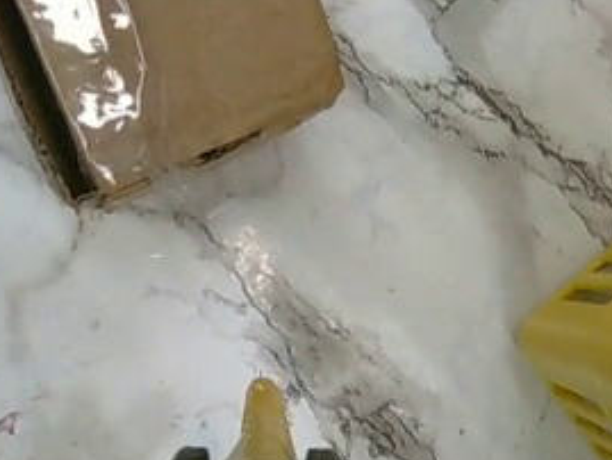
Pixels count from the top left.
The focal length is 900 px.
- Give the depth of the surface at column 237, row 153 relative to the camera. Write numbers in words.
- Thirty centimetres
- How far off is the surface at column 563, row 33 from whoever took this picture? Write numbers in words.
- Thirty-three centimetres
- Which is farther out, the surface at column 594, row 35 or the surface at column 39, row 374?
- The surface at column 594, row 35
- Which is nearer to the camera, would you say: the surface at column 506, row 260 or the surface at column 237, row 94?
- The surface at column 237, row 94
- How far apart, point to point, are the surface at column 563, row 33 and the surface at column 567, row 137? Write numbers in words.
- Four centimetres
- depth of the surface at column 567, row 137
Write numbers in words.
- Thirty-three centimetres
